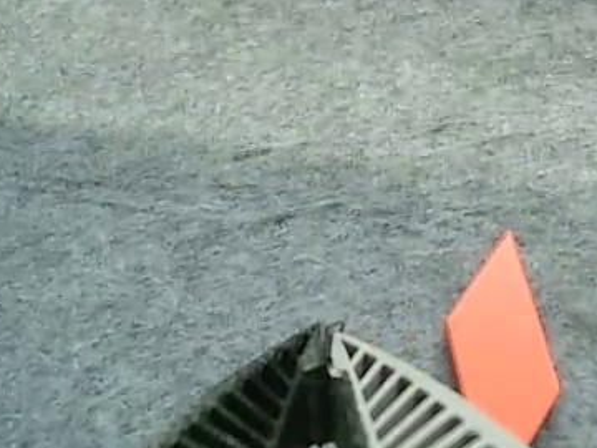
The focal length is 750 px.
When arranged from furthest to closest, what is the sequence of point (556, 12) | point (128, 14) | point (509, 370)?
1. point (128, 14)
2. point (556, 12)
3. point (509, 370)

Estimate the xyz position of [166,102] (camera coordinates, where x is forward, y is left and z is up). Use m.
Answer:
(0.257, 0.044, 0.041)

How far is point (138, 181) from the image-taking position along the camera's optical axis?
243 millimetres

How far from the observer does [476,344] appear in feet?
0.634

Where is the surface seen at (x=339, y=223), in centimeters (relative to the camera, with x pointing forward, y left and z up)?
(22.7, -1.2, 0.0)

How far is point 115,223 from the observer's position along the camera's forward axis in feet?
0.778

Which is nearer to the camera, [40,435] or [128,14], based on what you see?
[40,435]

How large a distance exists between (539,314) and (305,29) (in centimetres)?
12.9

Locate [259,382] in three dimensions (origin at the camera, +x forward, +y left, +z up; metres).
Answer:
(0.115, 0.006, -0.024)

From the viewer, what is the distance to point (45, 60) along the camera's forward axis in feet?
0.893

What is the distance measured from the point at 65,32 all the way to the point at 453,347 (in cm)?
17.9

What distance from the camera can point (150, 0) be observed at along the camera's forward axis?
0.279 m

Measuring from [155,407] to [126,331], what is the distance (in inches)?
0.97

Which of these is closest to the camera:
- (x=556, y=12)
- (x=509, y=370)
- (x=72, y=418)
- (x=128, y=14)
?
(x=509, y=370)

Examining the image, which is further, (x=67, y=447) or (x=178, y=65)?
(x=178, y=65)

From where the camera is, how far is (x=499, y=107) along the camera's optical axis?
0.785 feet

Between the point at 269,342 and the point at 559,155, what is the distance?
10.6 cm

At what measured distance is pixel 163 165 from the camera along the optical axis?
24.5 cm

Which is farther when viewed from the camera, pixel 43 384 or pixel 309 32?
pixel 309 32

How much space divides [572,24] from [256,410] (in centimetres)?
20.0

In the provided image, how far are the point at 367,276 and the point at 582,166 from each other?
0.249 ft

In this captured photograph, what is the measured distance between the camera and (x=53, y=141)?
0.255 m

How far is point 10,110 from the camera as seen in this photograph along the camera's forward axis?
0.865 ft
